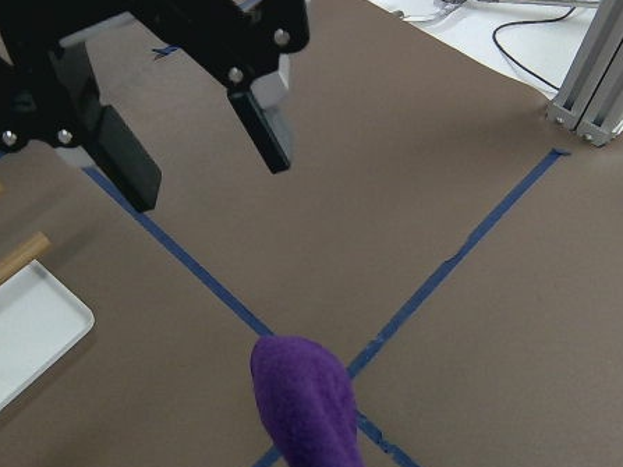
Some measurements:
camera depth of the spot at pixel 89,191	61cm
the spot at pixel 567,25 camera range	94cm
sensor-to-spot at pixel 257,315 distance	55cm
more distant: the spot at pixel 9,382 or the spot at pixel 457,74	the spot at pixel 457,74
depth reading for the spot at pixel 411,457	49cm
